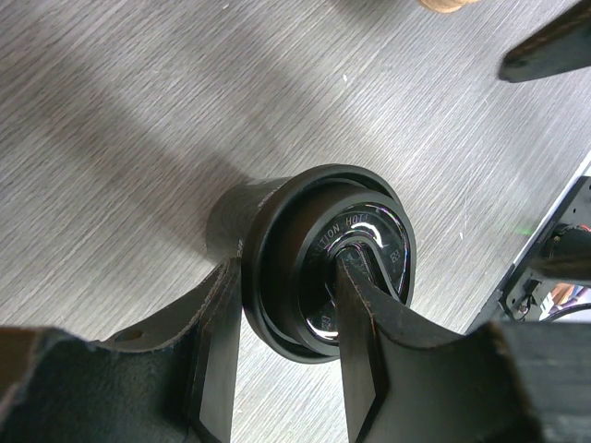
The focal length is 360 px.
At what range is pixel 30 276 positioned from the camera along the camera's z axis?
0.605 ft

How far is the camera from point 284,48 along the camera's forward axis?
0.23 meters

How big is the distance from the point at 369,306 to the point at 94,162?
0.17 meters

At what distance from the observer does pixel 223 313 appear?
0.09 meters

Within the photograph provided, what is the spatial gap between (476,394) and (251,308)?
108mm

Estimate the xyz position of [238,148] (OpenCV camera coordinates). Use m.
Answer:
(-0.036, -0.047, 0.226)

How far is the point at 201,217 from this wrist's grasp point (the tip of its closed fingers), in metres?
0.09

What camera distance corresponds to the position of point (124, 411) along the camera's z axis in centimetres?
4.4

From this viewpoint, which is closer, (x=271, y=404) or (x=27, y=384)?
(x=27, y=384)

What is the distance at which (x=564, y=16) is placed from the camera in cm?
10.0

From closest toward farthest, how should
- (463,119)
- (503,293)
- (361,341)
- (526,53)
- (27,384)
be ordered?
(27,384) → (361,341) → (526,53) → (463,119) → (503,293)

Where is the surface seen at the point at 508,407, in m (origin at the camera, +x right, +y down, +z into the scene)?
(0.018, 0.016, 0.031)

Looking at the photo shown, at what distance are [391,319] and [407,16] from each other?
0.27 meters

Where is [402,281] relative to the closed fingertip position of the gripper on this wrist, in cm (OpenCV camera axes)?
(5.2, 0.8, 1.6)

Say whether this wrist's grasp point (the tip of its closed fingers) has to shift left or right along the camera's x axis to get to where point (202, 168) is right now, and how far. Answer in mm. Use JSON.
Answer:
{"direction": "left", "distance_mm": 53}

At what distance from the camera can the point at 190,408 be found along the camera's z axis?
6.4 cm

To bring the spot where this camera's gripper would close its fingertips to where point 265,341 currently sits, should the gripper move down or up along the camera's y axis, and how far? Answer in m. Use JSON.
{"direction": "down", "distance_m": 0.028}

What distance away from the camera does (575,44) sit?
104 millimetres

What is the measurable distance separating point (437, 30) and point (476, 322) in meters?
0.29

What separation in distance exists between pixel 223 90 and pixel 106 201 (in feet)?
0.30

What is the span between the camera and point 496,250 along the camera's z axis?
0.38m

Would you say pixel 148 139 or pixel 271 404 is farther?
pixel 271 404

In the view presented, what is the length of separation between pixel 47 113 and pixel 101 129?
0.078ft

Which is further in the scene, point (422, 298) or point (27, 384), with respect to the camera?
point (422, 298)

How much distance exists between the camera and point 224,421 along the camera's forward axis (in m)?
0.09

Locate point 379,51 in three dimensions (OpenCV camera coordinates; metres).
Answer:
(0.060, -0.126, 0.263)

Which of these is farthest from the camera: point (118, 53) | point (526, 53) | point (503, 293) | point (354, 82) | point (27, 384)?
point (503, 293)
